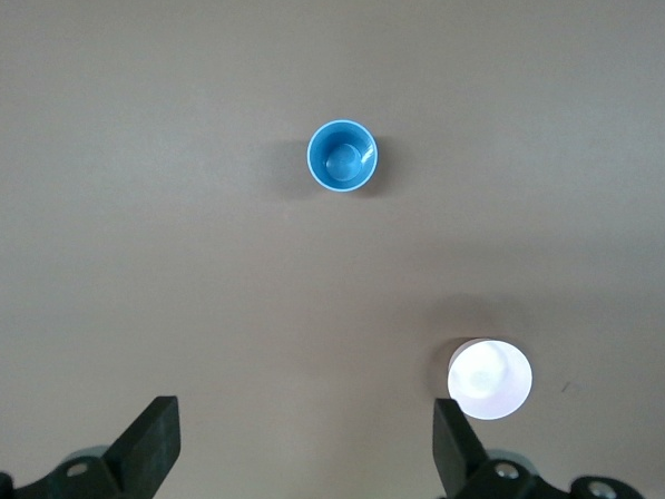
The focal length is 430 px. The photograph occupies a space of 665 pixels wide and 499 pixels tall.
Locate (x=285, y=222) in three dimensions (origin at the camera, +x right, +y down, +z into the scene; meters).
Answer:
(-0.068, -0.039, 0.630)

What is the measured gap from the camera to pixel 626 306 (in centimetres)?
63.3

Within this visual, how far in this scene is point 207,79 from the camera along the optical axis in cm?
60.6

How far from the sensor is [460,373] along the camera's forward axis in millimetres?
642

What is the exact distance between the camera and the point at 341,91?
604mm

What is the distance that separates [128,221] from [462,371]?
0.545 m

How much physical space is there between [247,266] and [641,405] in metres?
0.639

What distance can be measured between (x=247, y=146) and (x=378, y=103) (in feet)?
0.633

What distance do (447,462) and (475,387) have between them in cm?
56.2

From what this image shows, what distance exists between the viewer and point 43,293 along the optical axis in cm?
65.4

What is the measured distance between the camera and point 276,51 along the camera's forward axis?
1.965ft

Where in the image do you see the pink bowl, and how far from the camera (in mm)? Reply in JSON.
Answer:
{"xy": [489, 379], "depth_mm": 644}

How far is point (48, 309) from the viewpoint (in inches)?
25.89

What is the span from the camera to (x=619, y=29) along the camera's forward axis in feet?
1.913

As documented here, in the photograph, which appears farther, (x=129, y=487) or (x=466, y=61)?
(x=466, y=61)

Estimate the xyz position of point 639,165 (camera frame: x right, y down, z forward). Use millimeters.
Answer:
(433, -118, 605)

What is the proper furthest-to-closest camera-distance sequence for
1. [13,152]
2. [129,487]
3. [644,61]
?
[13,152]
[644,61]
[129,487]
